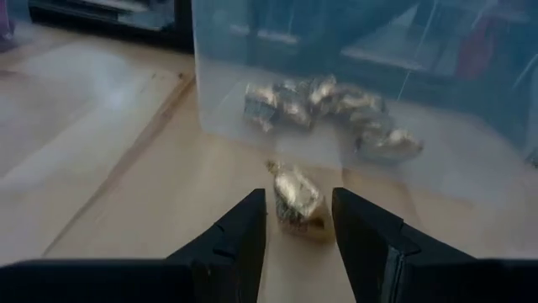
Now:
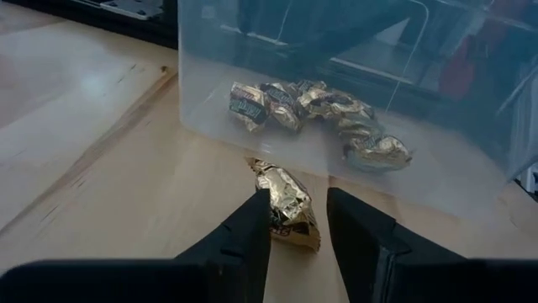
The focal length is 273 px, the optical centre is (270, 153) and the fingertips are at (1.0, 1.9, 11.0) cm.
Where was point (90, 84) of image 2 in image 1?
[115, 97]
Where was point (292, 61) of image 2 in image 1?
[302, 57]
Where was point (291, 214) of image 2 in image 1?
[306, 212]
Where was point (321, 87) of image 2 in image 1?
[331, 83]
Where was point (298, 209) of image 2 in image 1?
[312, 208]
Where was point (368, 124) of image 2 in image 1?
[379, 118]
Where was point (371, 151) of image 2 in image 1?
[382, 144]
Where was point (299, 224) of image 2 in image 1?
[315, 221]
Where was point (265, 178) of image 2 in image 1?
[282, 180]
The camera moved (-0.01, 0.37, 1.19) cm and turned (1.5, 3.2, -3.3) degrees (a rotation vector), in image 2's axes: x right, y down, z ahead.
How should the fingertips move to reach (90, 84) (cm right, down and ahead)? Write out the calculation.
Same point in image 1: (115, 97)
Lens distortion: small
With the camera's turn undone = (115, 97) rotated by (-1.5, -3.2, 3.3) degrees = (99, 93)
Shift in x = 99 − 90 = 9 px, too small to triangulate
Depth ≈ 19.7 cm
Right of the camera ≈ -13.2 cm
Down from the camera ≈ -5.1 cm
From the fingertips = (right, down, depth) − fingertips = (-13.2, -5.1, 19.7) − (1.0, 1.9, 11.0) = (-14.2, -7.0, 8.7) cm
Between the fingers? no
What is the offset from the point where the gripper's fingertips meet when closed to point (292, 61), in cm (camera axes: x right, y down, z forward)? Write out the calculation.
Same point in image 1: (302, 57)
Lens distortion: small
With the camera's turn undone = (302, 57) rotated by (-1.5, -3.2, 3.3) degrees = (292, 67)
Shift in y = 67 − 61 = 6 px, too small to triangulate
Depth ≈ 30.3 cm
Right of the camera = (x − centre x) × depth ÷ focal length = (292 − 270) × 30.3 ÷ 273 = 2.4 cm
Down from the camera = (y − centre y) × depth ÷ focal length = (61 − 153) × 30.3 ÷ 273 = -10.2 cm
From the fingertips = (right, down, depth) − fingertips = (2.4, -10.2, 30.3) − (1.0, 1.9, 11.0) = (1.4, -12.1, 19.3) cm
Between the fingers? no
